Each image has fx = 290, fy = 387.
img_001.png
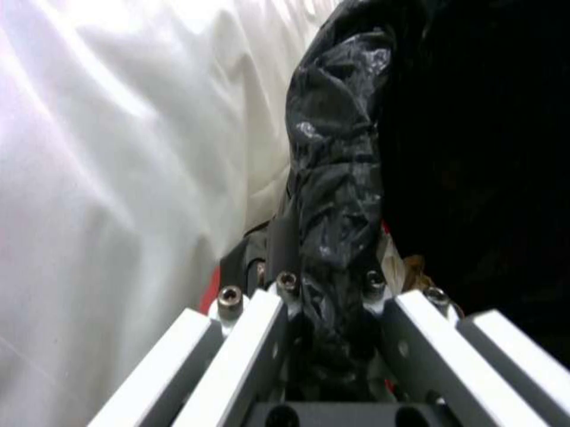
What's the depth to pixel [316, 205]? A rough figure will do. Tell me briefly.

Roughly 105 mm.

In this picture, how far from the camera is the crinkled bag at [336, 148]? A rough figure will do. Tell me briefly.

Around 109 mm.

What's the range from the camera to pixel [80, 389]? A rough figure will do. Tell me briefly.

About 112 mm.

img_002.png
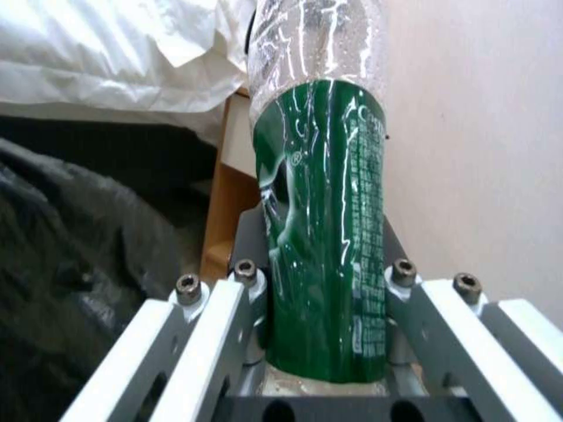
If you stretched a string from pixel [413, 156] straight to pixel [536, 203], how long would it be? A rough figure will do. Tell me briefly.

approx 360 mm

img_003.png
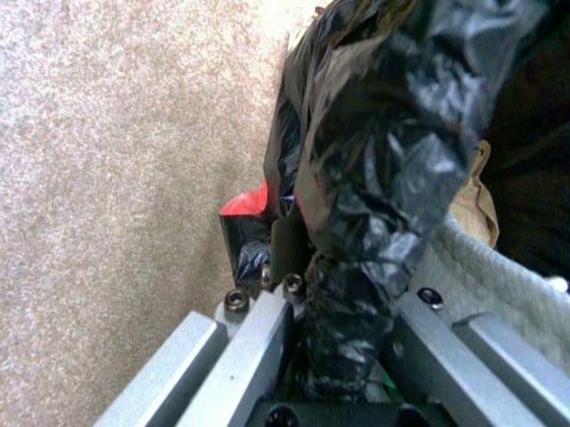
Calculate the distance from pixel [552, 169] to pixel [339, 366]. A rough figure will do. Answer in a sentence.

I get 220 mm.

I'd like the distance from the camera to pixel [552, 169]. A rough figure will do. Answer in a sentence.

Its depth is about 201 mm.

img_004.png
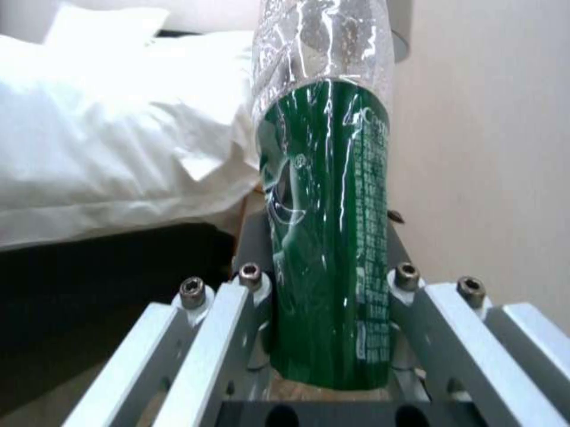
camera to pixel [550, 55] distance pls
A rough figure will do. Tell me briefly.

Somewhere near 840 mm.

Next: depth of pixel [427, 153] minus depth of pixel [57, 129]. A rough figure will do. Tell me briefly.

555 mm, approximately.

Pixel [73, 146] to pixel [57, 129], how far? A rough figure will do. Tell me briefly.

roughly 25 mm

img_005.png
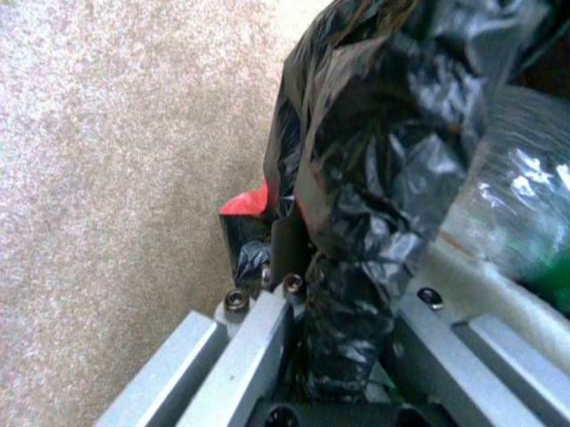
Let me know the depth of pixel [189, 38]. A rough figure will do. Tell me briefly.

Close to 368 mm.

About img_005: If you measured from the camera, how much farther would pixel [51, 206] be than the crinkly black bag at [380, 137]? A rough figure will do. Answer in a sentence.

I'd say 209 mm.

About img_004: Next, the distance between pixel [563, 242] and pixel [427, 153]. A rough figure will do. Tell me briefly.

About 411 mm, straight-line.

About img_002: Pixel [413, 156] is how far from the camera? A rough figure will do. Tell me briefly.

Close to 956 mm.

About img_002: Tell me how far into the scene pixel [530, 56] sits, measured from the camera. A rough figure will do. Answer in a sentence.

It's about 828 mm away.

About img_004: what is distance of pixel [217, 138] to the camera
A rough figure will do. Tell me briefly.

626 mm.

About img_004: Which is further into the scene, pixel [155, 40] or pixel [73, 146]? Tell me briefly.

pixel [155, 40]

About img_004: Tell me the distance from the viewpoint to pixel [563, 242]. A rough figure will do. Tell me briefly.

Approximately 823 mm.

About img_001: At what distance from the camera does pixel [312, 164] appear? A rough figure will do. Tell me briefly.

Approximately 111 mm.

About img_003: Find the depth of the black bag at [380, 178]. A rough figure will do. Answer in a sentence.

It's about 60 mm away.

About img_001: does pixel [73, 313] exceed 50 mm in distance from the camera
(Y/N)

Y

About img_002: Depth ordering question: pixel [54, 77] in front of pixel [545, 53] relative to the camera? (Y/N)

Y

